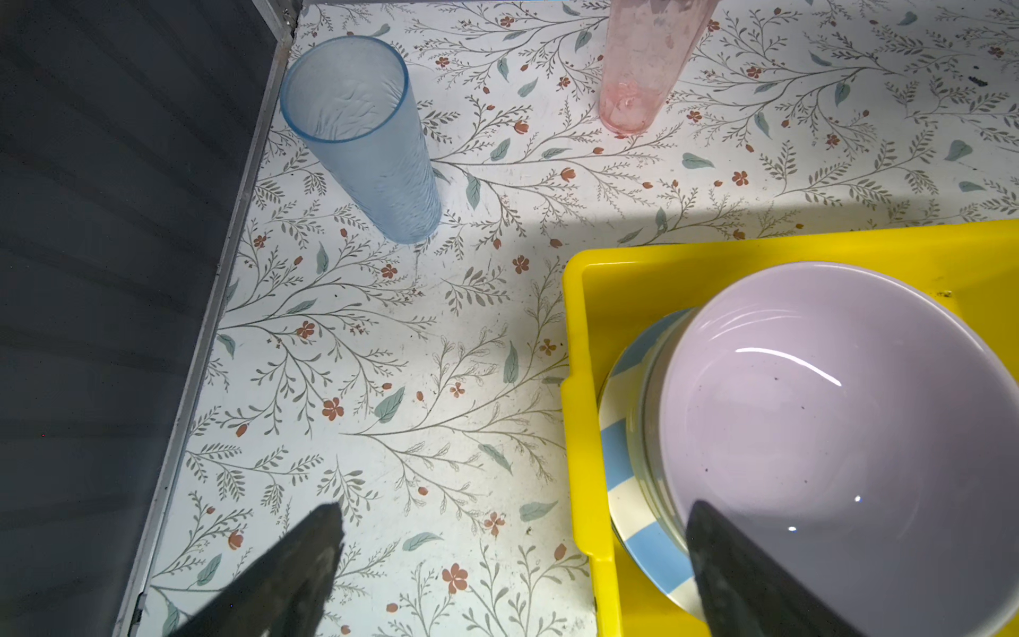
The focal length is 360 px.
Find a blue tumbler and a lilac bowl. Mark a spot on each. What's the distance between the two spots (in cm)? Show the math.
Blue tumbler: pixel (348, 104), depth: about 27.9 cm
Lilac bowl: pixel (833, 403), depth: about 18.4 cm
Difference across the image: about 35.2 cm
Depth difference = 27.9 - 18.4 = 9.5 cm
Distance = sqrt(difference across the image^2 + depth difference^2) = sqrt(35.2^2 + 9.5^2) = 36.5 cm
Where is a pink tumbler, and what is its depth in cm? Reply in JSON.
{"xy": [656, 29], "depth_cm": 27.2}
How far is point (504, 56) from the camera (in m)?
0.414
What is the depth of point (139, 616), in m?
0.279
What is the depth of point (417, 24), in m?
0.433
